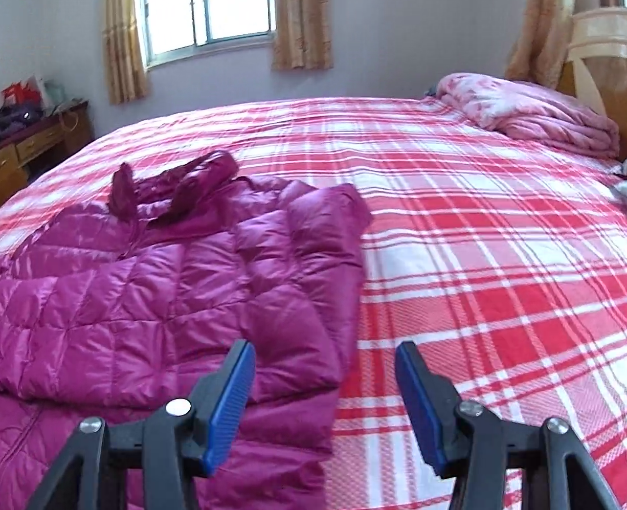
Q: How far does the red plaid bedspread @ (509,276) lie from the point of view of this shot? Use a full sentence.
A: The estimated depth of the red plaid bedspread @ (509,276) from the camera is 9.3 inches.
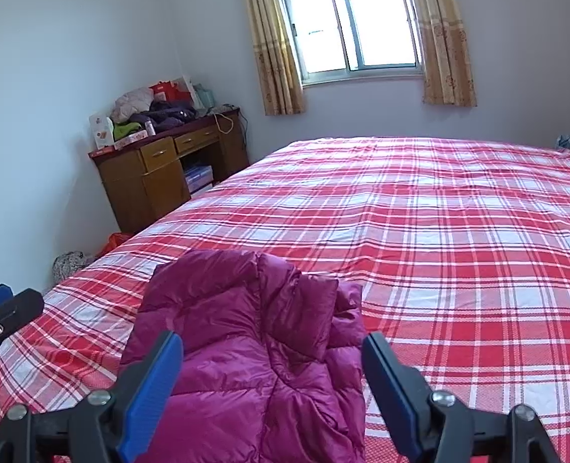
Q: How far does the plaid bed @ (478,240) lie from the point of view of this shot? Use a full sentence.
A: The estimated depth of the plaid bed @ (478,240) from the camera is 18.5 inches.
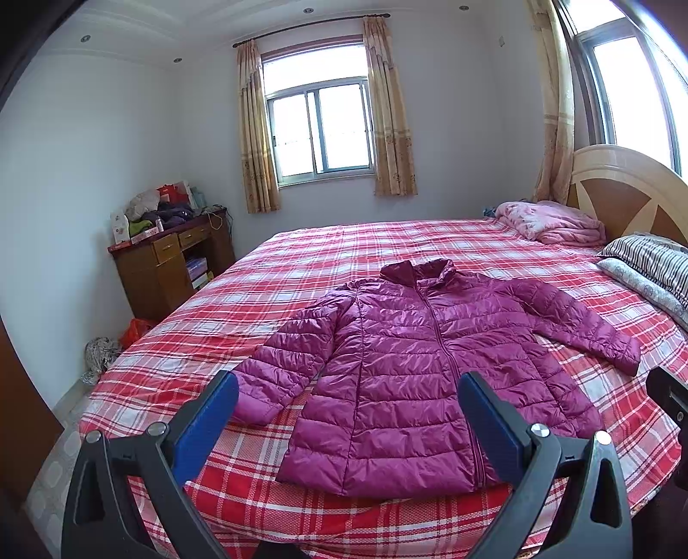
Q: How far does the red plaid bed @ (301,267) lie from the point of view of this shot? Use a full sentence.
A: The estimated depth of the red plaid bed @ (301,267) from the camera is 38.5 inches.
